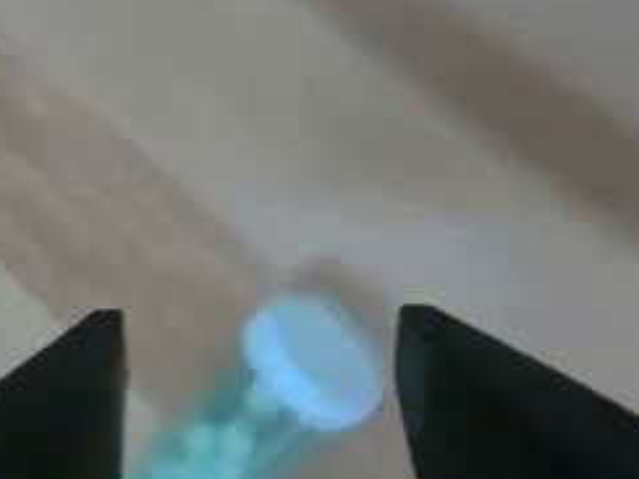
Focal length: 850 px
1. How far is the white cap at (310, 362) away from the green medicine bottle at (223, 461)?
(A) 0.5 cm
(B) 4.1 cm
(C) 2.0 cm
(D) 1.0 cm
(B)
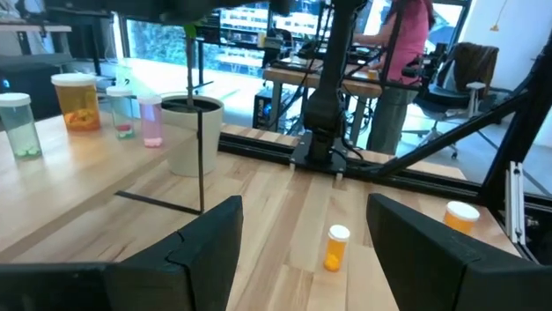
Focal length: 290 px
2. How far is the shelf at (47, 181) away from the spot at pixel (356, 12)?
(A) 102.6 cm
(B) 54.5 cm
(B)
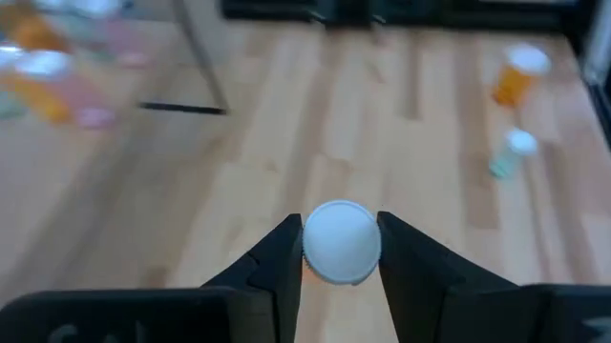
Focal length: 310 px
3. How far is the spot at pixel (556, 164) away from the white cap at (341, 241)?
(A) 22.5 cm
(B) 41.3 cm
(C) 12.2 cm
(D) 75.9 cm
(B)
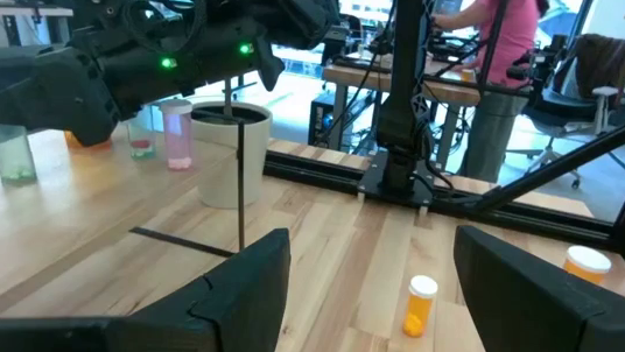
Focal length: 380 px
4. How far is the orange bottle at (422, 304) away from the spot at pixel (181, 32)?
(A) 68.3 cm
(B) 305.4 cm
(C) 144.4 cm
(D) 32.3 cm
(D)
